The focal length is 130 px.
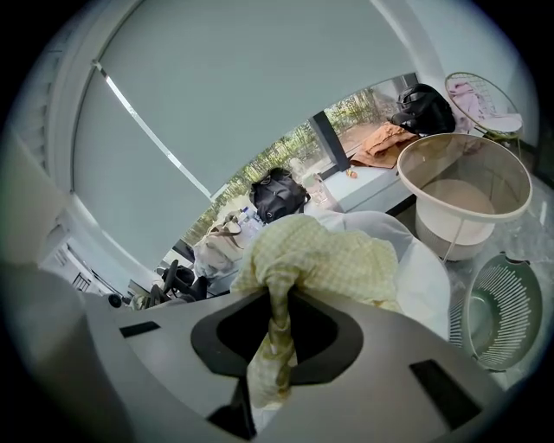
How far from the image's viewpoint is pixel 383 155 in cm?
57.3

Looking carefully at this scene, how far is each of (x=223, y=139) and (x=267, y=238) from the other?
2.505 ft

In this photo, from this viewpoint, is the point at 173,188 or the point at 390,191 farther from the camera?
the point at 173,188

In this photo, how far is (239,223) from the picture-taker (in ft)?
2.49

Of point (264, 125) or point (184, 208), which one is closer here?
point (264, 125)

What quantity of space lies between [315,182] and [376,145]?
1.440ft

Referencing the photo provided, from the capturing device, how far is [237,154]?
681 mm

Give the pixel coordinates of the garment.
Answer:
(275, 333)

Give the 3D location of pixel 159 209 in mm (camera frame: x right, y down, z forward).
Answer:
(-976, -101, 836)

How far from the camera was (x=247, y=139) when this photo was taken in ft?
2.10

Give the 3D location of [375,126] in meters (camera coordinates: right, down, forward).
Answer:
(0.785, -0.791, 0.794)

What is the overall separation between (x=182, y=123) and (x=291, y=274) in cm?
94.5

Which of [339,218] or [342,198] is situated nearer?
[339,218]

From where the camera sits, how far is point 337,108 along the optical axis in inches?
30.27

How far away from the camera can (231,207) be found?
4.135 feet

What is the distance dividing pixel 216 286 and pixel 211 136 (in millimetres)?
1246

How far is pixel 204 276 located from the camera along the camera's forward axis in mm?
912

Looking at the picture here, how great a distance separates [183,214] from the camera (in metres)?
0.88
